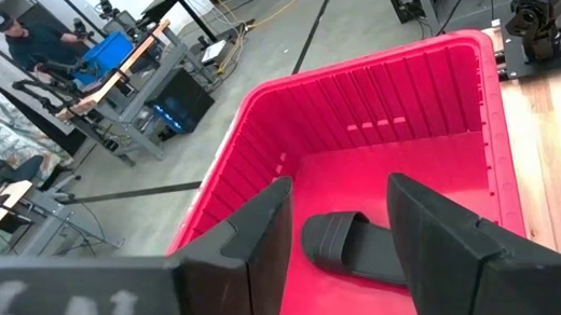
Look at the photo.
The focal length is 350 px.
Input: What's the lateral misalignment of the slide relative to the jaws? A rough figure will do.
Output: 5cm to the right, approximately.
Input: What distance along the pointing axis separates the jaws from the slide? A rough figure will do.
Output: That'd be 31cm.
